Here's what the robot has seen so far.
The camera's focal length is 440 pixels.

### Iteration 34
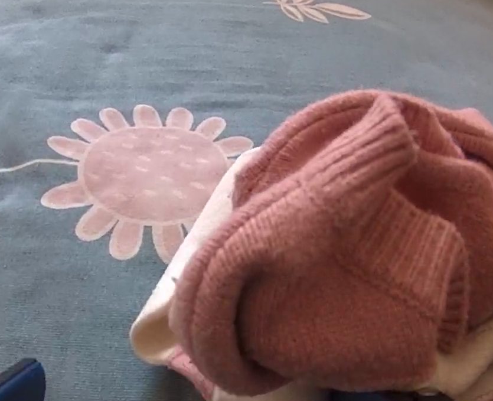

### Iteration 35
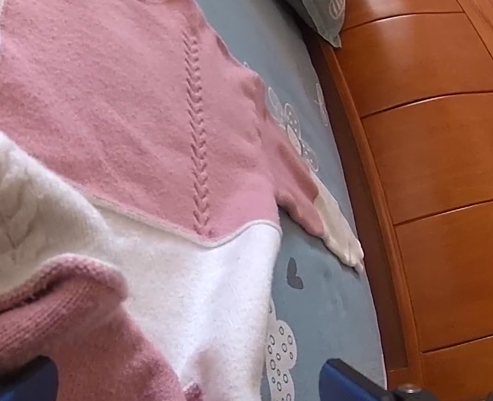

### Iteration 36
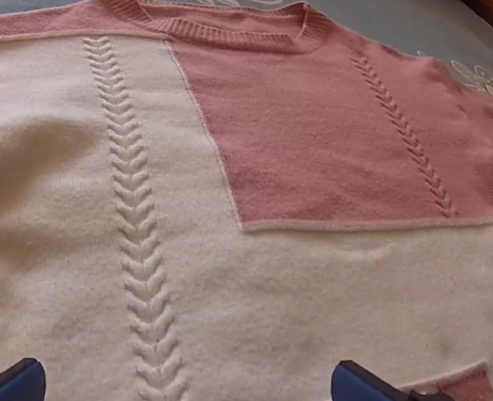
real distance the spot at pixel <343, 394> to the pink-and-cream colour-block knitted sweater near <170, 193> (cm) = 14.3
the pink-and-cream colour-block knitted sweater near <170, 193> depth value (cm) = 23.4
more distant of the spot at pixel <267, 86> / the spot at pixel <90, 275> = spot at pixel <267, 86>
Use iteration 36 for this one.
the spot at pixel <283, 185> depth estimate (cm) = 26.1
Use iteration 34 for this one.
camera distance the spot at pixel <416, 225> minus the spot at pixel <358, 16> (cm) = -37.1
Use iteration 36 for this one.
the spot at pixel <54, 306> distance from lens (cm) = 17.4
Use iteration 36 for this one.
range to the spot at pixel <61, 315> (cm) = 17.2
